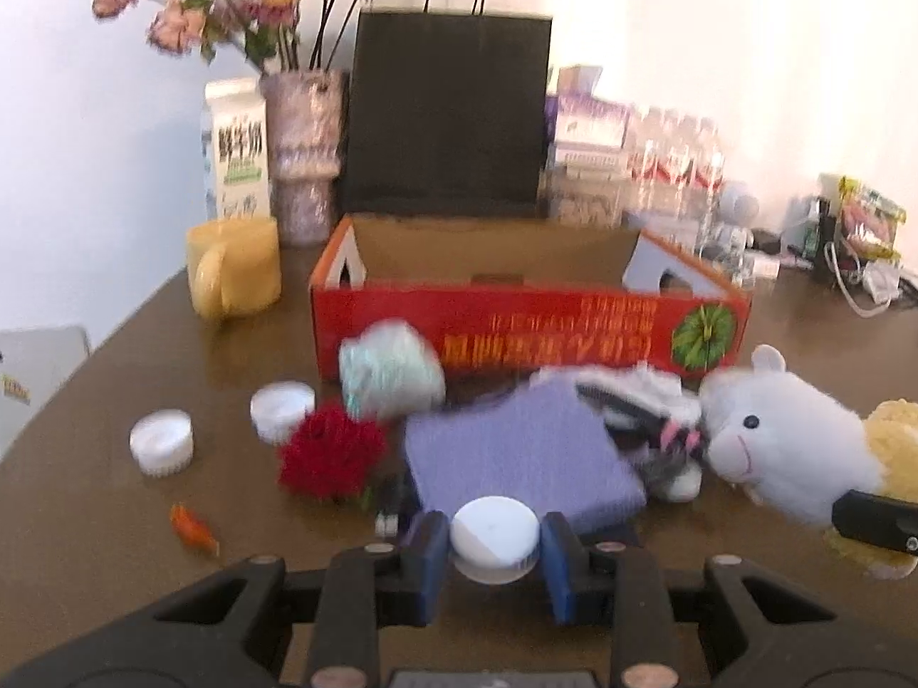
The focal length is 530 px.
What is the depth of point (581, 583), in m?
0.097
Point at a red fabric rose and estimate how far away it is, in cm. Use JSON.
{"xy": [332, 451], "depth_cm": 25.7}
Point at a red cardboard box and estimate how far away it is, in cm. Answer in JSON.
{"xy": [498, 293], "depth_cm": 35.1}
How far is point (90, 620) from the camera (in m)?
0.175
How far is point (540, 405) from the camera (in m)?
0.275
